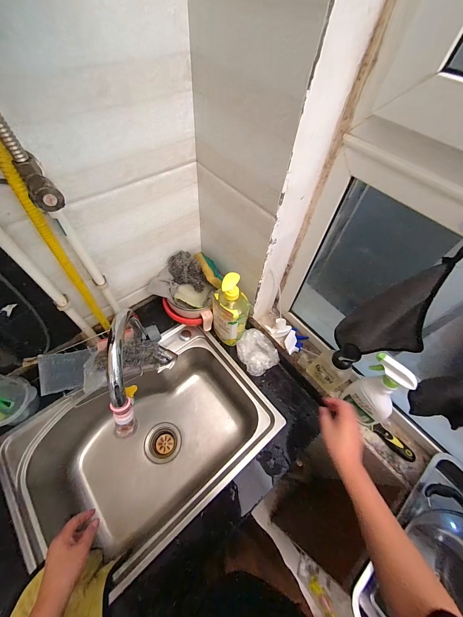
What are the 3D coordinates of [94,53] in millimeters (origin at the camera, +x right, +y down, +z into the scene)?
(-191, -355, 342)

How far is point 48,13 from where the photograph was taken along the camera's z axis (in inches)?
11.58

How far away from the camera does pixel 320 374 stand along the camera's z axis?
64.5 centimetres

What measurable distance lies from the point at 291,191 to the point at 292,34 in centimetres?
18.7

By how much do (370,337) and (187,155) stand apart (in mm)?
554

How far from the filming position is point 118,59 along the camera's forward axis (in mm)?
360

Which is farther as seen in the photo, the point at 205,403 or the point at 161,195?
the point at 205,403

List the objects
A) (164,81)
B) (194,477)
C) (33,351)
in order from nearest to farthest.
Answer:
(164,81), (33,351), (194,477)

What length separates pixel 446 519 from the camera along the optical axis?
0.568 m

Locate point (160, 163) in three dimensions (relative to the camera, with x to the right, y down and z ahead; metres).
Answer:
(-0.146, -0.299, 0.507)

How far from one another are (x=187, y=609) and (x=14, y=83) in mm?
873

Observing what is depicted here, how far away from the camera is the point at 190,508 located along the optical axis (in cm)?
54.6

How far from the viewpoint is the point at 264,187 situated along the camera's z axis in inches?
17.15

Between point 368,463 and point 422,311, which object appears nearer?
point 422,311

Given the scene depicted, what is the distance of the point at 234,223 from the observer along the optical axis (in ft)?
1.900

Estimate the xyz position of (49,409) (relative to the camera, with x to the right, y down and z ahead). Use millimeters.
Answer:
(-470, 261, 634)

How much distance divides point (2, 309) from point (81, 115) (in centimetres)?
39.6

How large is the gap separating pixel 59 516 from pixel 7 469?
16.7 cm

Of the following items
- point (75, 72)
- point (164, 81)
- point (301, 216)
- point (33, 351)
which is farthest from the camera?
point (33, 351)

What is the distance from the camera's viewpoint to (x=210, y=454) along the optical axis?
75.7 cm

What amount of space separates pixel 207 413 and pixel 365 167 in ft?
2.501

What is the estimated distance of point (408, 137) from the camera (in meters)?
0.338

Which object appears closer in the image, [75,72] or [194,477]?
[75,72]
